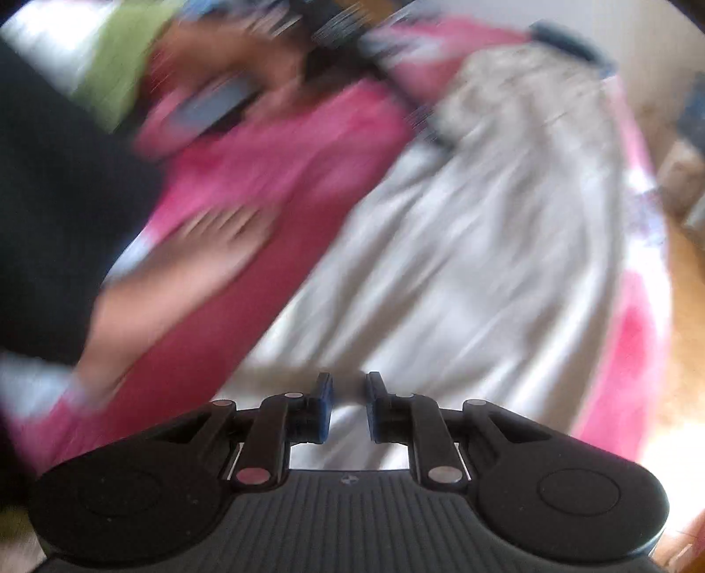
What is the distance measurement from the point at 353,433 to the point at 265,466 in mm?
117

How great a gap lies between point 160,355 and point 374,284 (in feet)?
0.559

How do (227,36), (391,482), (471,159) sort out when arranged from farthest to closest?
(471,159) > (227,36) > (391,482)

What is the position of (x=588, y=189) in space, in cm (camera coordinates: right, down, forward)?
(23.4, -11.3, 24.5)

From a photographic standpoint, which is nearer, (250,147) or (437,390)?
(437,390)

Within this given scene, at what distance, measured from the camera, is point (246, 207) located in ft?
0.883

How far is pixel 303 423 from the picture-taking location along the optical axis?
0.097 metres

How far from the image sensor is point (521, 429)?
7.2cm

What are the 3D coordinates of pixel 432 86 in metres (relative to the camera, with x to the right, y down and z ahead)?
(0.112, -0.292, 0.361)

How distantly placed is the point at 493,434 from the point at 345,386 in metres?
0.116

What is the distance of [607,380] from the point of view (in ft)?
0.559

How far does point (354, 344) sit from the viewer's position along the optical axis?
0.190 metres

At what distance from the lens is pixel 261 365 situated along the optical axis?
18.6cm

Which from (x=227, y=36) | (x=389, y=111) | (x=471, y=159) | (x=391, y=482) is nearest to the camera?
(x=391, y=482)

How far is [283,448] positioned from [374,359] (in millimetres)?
118

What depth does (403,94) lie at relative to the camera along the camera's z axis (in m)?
0.173

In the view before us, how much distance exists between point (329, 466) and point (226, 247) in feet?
0.588

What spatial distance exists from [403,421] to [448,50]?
63.4 centimetres

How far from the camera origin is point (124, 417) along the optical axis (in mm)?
206

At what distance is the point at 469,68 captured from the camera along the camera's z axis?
357 mm

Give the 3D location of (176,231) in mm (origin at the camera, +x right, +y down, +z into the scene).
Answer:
(-156, -66, 265)

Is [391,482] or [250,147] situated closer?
[391,482]

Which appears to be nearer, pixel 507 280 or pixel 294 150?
pixel 507 280
